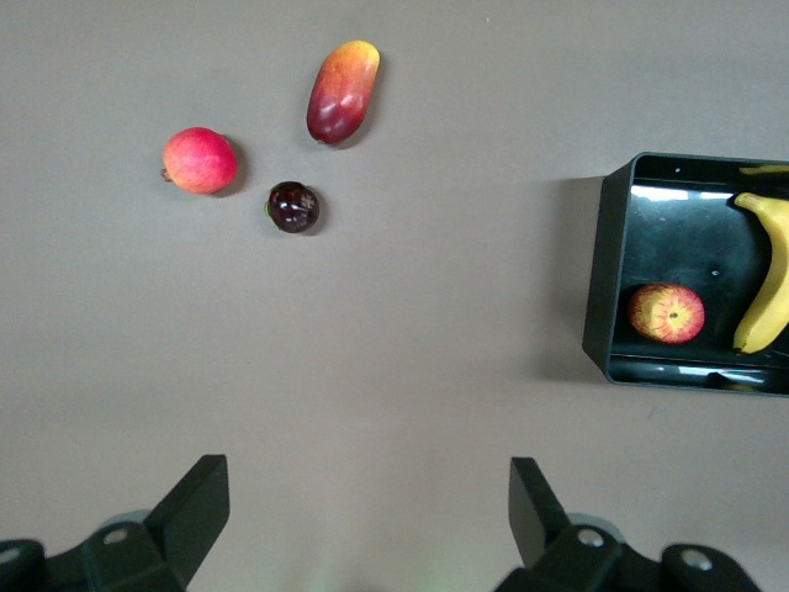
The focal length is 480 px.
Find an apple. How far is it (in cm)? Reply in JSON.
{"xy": [666, 312], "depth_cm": 52.8}
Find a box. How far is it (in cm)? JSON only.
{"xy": [598, 297], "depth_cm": 55.3}
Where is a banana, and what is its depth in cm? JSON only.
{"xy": [771, 297], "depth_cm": 55.3}
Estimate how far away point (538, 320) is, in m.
0.604
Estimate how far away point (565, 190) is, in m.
0.581
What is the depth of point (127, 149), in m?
0.598
